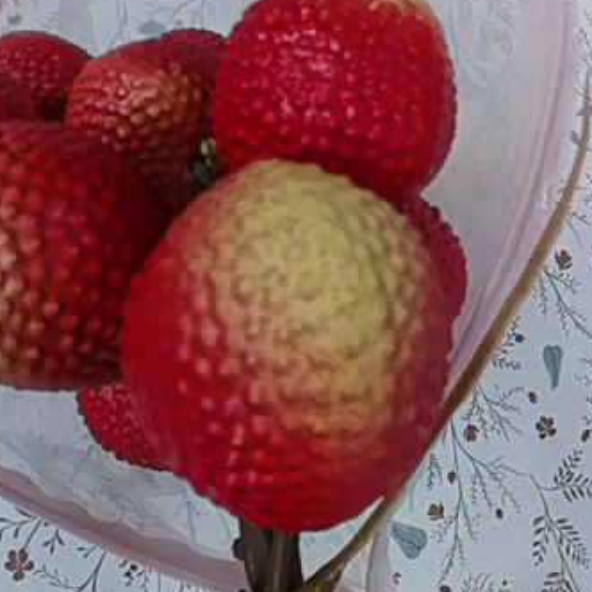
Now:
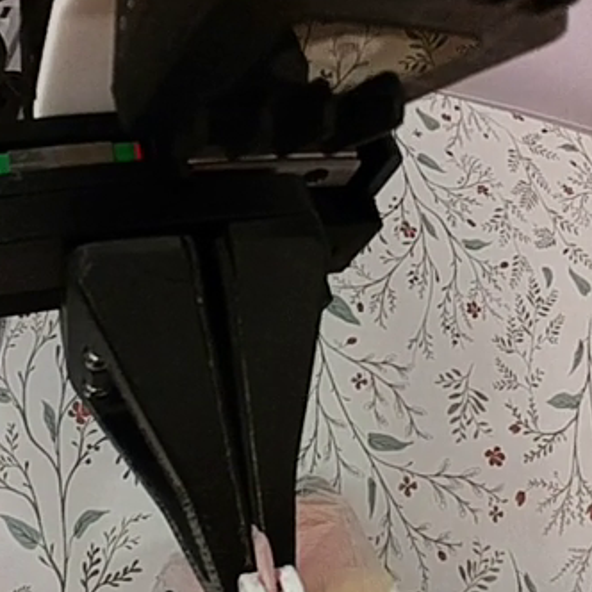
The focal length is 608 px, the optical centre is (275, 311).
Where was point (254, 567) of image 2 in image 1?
moved
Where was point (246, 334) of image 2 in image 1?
moved
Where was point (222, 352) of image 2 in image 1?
moved
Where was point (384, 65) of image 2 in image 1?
moved
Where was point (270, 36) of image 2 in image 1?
moved
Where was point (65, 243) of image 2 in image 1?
moved
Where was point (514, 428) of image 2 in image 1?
hidden
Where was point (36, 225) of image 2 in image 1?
moved
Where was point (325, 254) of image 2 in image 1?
moved
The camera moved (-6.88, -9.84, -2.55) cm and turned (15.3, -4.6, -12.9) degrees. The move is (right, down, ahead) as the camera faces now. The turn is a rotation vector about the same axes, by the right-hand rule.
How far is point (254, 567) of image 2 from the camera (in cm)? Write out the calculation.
Same point in image 1: it moved, so can't triangulate
Depth ≈ 10.1 cm
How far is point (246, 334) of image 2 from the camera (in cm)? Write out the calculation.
Same point in image 1: it moved, so can't triangulate
Depth ≈ 10.5 cm
